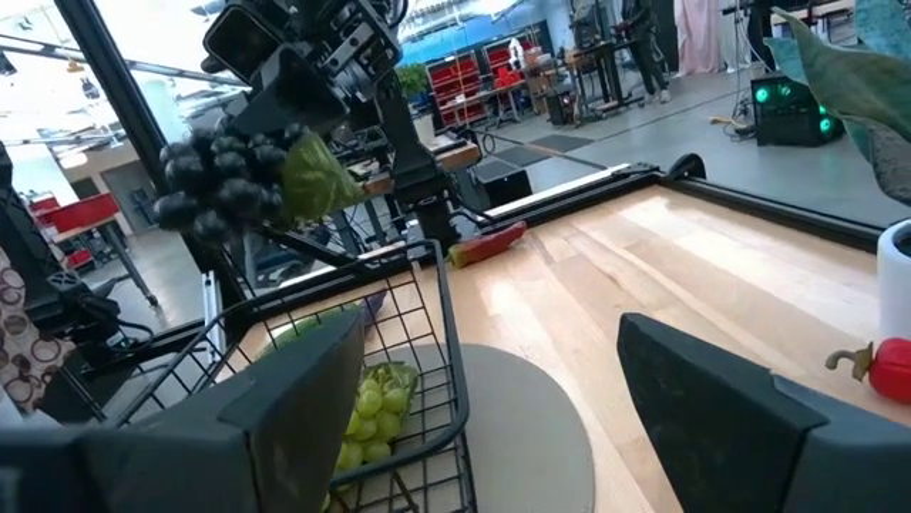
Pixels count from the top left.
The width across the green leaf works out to 0.042 m.
